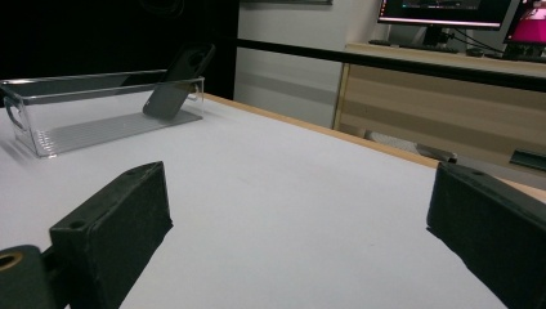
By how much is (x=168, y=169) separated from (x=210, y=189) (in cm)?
6.9

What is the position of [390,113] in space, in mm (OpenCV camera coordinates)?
(606, -206, 1430)

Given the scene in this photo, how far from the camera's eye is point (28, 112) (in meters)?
0.30

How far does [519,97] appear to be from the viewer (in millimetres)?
1110

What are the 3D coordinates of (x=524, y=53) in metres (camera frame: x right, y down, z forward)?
(1.245, -0.497, 1.374)

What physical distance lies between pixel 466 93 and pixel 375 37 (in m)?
0.74

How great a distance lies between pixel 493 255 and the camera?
0.07 metres

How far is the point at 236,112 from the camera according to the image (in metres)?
0.57

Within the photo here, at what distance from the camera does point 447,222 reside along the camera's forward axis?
85mm

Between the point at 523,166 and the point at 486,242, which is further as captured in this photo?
the point at 523,166

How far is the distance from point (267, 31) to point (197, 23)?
431 millimetres

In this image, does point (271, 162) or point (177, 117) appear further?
point (177, 117)

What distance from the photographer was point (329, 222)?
0.26 metres

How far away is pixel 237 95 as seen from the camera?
1942mm

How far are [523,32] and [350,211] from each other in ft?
5.40

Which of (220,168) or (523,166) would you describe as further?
(523,166)

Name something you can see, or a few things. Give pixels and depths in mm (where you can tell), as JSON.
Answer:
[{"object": "case", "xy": [177, 80]}, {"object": "tray", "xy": [39, 138], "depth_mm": 319}]

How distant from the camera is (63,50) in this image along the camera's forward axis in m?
0.99
